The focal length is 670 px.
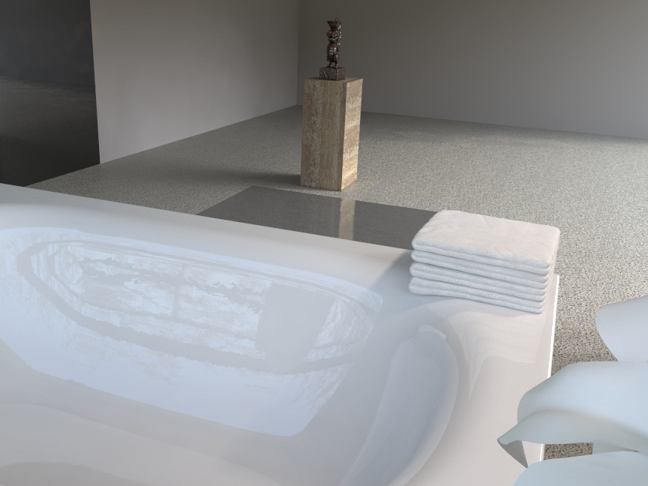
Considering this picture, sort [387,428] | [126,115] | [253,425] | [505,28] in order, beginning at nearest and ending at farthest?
1. [387,428]
2. [253,425]
3. [126,115]
4. [505,28]

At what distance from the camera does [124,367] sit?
1908 millimetres

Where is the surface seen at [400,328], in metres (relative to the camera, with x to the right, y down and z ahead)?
(0.19, 0.21, 1.63)

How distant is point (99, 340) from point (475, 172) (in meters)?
3.63

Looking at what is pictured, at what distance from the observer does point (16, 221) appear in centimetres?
204

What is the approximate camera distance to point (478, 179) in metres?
4.80

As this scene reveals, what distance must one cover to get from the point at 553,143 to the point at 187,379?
5302 millimetres

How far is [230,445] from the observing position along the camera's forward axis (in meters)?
1.74

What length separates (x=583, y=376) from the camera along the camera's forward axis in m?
0.27

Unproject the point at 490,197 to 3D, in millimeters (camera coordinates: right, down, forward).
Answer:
(1092, -297, 4351)

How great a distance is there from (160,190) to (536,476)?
4.12 m

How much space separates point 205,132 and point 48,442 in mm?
4599

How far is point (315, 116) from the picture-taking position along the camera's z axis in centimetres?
423

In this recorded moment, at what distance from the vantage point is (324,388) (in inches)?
67.9

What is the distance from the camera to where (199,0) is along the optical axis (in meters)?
5.62

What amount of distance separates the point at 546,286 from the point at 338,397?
58 cm

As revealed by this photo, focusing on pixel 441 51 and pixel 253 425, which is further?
pixel 441 51

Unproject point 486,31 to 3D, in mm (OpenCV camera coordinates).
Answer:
(1720, -2245, 7006)

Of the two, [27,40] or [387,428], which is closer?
[387,428]

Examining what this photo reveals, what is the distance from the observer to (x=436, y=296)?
1.60 meters

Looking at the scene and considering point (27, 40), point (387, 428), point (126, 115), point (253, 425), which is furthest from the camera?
point (126, 115)

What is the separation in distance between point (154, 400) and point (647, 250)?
2751mm

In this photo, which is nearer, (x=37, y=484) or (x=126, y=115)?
(x=37, y=484)
